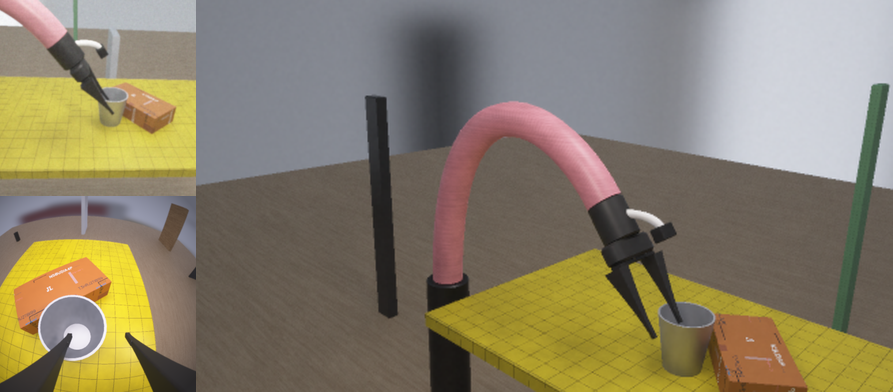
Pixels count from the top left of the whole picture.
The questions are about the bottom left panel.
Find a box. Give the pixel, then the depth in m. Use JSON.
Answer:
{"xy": [56, 287], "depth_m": 0.194}

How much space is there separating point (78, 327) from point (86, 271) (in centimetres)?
12.8

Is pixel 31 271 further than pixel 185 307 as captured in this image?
No

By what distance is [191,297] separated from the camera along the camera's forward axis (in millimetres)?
1238

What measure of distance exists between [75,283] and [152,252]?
2.24m

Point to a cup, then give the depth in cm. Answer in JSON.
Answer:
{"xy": [75, 322], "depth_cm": 20.2}

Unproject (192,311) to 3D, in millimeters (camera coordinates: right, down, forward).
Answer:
(1539, 271, 1074)

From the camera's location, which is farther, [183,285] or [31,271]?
[183,285]

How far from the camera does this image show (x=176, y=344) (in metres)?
0.79

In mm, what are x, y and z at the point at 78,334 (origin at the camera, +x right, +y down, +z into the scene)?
(-39, 86, 195)

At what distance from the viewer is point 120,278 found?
11.99 inches

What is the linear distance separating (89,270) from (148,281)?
1.29 m

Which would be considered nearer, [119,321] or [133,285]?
[119,321]

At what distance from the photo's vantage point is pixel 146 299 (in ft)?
0.88

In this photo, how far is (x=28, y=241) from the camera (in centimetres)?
172.3

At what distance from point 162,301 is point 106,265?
3.748 feet

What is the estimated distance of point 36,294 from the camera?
17.9cm

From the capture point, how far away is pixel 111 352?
0.18 meters

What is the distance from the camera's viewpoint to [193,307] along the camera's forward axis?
112.4 centimetres
